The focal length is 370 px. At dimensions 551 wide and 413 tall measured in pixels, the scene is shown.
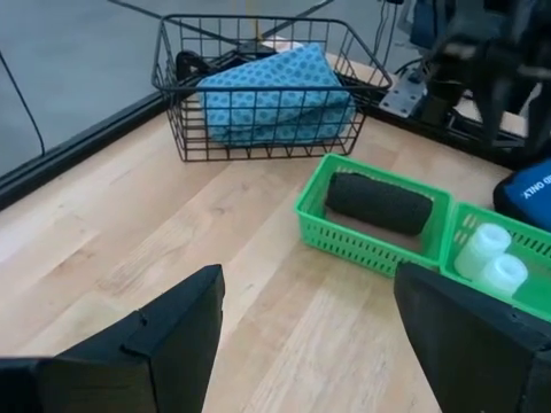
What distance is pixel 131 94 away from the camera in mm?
2305

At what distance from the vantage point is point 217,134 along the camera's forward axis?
1.697ft

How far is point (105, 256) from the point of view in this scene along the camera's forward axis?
396mm

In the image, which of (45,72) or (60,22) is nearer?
(45,72)

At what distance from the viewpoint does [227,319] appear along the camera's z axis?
35.8 centimetres

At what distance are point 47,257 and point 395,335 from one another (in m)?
0.36

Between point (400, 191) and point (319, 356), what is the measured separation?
0.19 metres

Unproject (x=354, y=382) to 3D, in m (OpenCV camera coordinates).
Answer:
(0.070, 0.156, 0.325)

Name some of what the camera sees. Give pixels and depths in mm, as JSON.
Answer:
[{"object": "black roll", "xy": [379, 204], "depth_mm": 389}]

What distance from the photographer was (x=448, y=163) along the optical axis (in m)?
0.57

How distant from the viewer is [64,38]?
2.75 meters

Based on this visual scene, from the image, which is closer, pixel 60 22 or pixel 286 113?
pixel 286 113

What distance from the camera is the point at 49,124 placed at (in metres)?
2.04

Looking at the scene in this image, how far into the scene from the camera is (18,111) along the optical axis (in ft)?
6.89

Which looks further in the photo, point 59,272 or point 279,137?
point 279,137

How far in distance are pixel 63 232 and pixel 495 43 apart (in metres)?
0.48

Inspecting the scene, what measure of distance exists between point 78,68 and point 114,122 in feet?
7.75

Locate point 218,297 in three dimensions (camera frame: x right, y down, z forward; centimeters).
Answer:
(-1.5, 2.4, 9.6)
